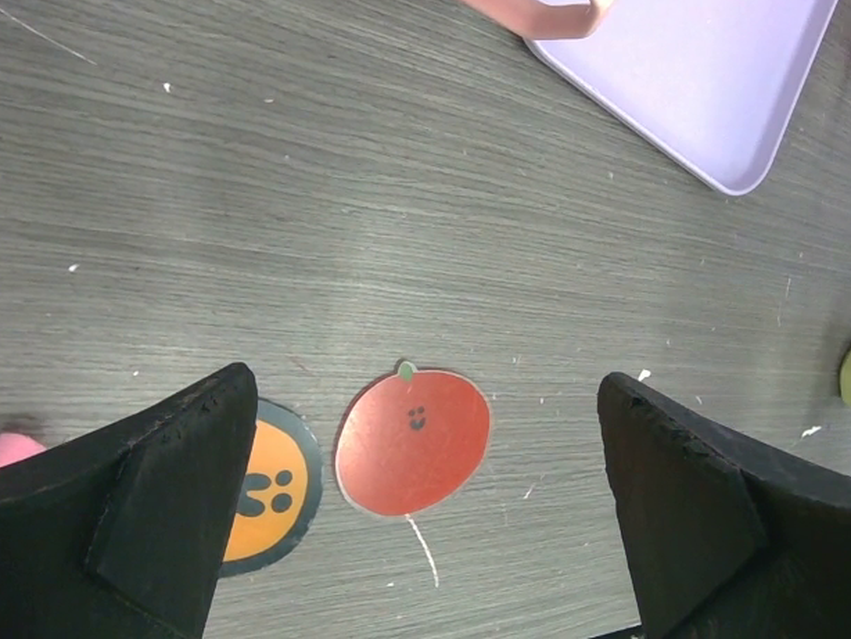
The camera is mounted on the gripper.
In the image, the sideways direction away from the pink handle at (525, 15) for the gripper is left.
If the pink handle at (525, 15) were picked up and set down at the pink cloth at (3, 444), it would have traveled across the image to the left.
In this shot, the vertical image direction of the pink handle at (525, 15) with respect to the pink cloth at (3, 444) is up.
